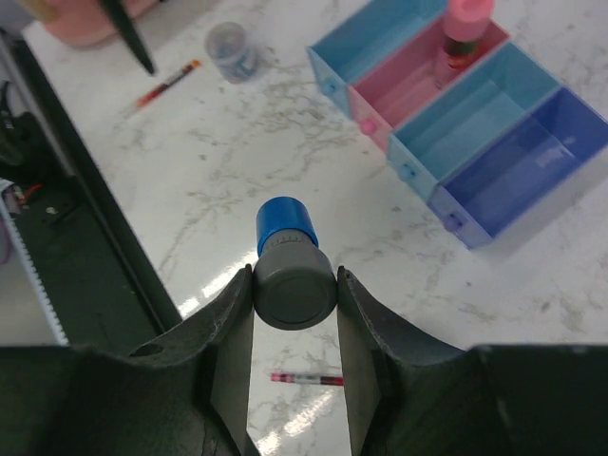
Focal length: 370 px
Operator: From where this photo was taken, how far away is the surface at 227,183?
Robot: around 503 mm
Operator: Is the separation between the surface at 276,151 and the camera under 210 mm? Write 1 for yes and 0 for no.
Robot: 0
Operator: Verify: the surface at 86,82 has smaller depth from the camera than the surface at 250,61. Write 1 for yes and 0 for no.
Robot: 0
